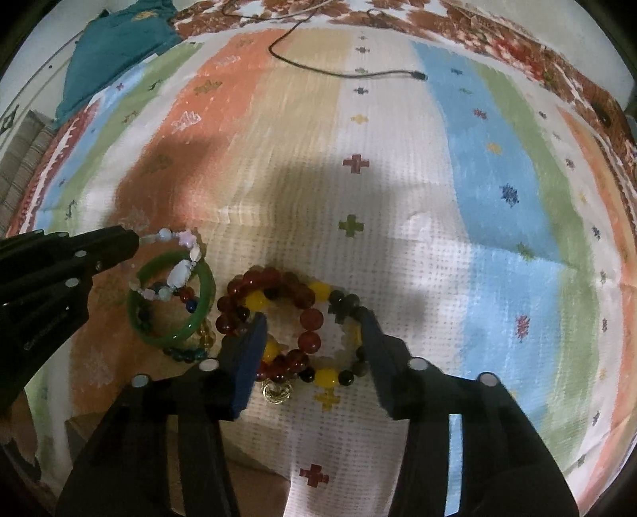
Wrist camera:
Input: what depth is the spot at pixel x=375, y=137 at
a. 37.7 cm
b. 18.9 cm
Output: b. 18.9 cm
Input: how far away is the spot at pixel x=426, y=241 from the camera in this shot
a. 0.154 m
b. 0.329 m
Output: a. 0.154 m
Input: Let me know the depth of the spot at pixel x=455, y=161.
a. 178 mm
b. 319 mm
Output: a. 178 mm
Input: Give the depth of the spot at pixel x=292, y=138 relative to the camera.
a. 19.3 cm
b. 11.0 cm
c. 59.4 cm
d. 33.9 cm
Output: a. 19.3 cm
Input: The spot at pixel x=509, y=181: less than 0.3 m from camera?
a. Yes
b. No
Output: a. Yes
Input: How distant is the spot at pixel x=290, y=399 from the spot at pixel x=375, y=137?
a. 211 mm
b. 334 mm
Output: a. 211 mm
